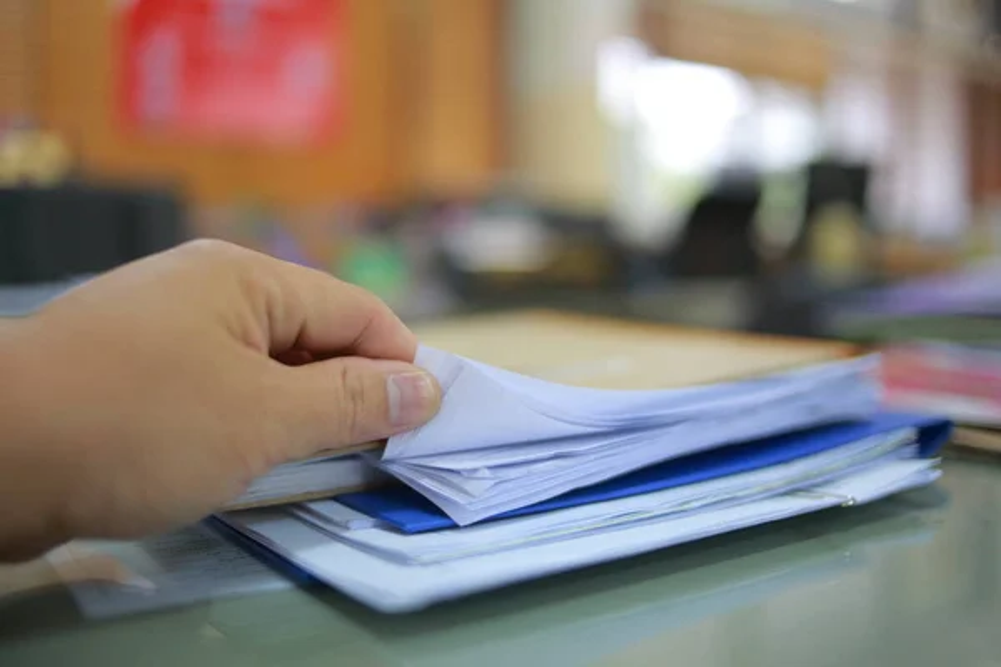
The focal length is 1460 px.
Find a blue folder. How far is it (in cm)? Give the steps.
Pixel: (666, 472)
Opposite edges: (341, 502), (951, 427)
Size in pixels = sqrt((951 - 341)^2 + (502 - 427)^2) = 615 px
Actual size ≈ 23.0 cm
Distance = focal length * actual size / size in pixels = 1460 * 23.0 / 615 = 54.6 cm
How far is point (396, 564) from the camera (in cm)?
47.0
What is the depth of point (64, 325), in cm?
43.9
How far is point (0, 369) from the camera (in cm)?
42.5
